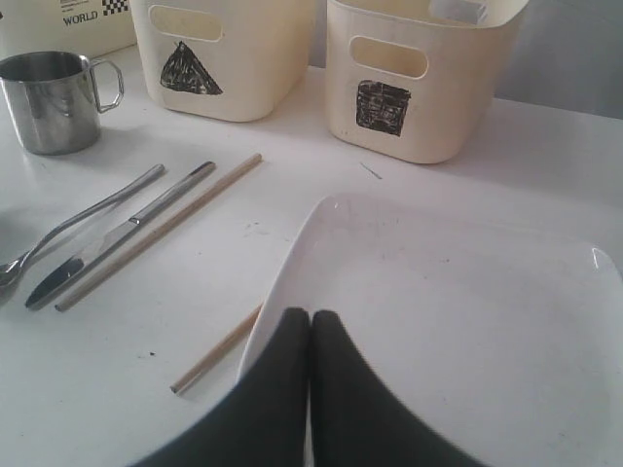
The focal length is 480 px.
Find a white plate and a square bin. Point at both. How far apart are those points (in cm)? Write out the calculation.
White plate: pixel (458, 293), depth ≈ 36.4 cm
Square bin: pixel (409, 79), depth ≈ 46.4 cm
Difference across the image ≈ 19.0 cm
Depth difference = 46.4 - 36.4 = 10.0 cm
Straight-line distance = sqrt(difference across the image^2 + depth difference^2) = sqrt(19.0^2 + 10.0^2) = 21.5 cm
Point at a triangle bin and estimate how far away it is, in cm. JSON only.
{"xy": [225, 50], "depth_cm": 52.2}
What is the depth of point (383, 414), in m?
0.073
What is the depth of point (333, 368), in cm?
8.7
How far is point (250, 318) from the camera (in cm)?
33.8
